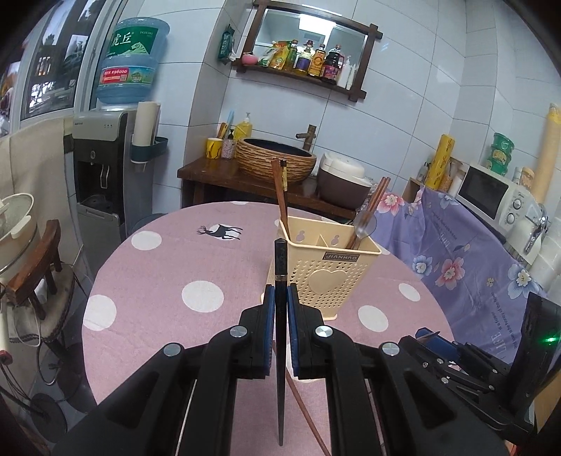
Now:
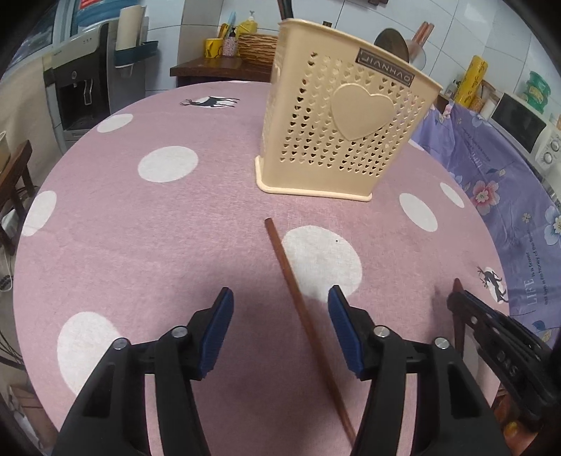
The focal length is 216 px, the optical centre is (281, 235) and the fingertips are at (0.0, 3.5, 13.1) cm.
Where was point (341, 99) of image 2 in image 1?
[314, 278]
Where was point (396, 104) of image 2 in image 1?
[347, 272]
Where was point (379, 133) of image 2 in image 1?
[338, 287]
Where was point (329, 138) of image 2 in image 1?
[306, 294]
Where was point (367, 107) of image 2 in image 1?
[329, 278]
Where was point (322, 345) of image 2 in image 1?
[301, 399]
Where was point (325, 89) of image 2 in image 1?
[305, 274]
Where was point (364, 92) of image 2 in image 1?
[327, 272]
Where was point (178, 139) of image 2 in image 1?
[204, 274]
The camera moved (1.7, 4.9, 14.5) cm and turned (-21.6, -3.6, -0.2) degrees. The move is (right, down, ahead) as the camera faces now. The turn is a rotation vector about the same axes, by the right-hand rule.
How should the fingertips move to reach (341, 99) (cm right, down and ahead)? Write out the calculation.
In image 1: (314, 278)
Lens distortion: too large to triangulate
Depth ≈ 12.9 cm
Right of the camera ≈ 4.4 cm
Down from the camera ≈ -9.8 cm
From the fingertips = (right, down, depth) - fingertips = (4.4, -9.8, 12.9) - (0.0, 3.5, 13.1) = (4.4, -13.3, -0.2) cm
Between the fingers? no
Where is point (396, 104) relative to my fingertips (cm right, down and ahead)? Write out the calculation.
In image 1: (347, 272)
Lens distortion: too large to triangulate
Depth ≈ 13.1 cm
Right of the camera ≈ 9.2 cm
Down from the camera ≈ -10.5 cm
From the fingertips = (right, down, depth) - fingertips = (9.2, -10.5, 13.1) - (0.0, 3.5, 13.1) = (9.2, -14.0, 0.0) cm
Between the fingers? no
